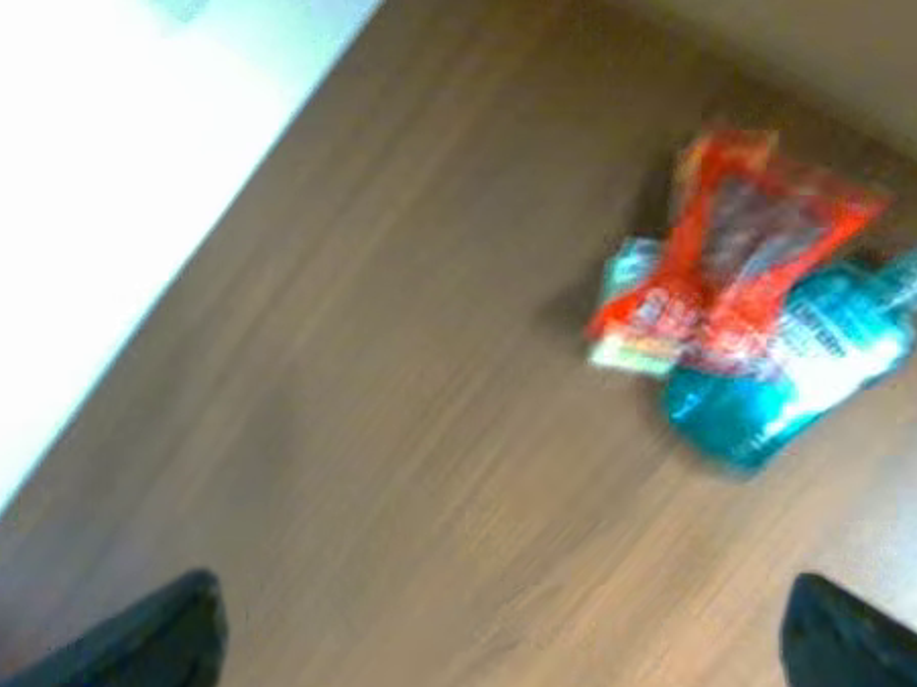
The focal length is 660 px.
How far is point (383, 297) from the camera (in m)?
0.521
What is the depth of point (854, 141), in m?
0.443
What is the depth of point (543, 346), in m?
0.477
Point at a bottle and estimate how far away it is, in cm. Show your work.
Location: (842, 342)
Edge pixels: (786, 298), (854, 391)
Size in pixels = sqrt((854 - 786)^2 + (391 - 298)^2) = 115 px
True size: about 6.8 cm
Depth = focal length * true size / size in pixels = 660 * 6.8 / 115 = 39.0 cm
